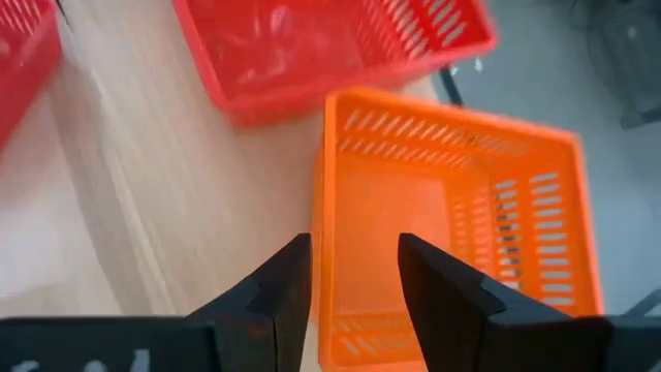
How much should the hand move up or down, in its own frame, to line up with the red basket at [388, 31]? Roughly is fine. 3 inches up
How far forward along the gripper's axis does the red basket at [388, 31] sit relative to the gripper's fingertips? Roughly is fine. Around 6 inches
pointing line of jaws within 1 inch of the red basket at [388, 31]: No
